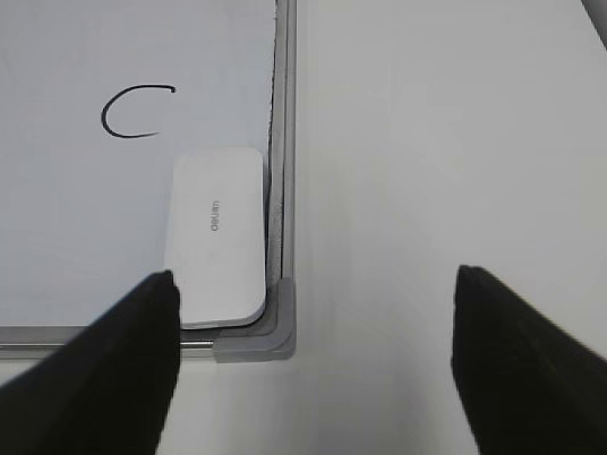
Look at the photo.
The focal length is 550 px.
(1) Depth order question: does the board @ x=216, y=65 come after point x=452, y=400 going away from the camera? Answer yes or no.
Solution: yes
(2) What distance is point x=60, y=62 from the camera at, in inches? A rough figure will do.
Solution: approx. 19 inches
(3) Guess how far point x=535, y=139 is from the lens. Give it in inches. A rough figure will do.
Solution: approx. 17 inches
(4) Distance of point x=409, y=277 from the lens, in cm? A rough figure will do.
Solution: approx. 37 centimeters
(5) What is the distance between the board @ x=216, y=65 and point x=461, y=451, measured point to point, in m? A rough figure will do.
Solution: approx. 0.35 meters
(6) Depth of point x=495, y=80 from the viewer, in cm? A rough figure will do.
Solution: approx. 47 centimeters
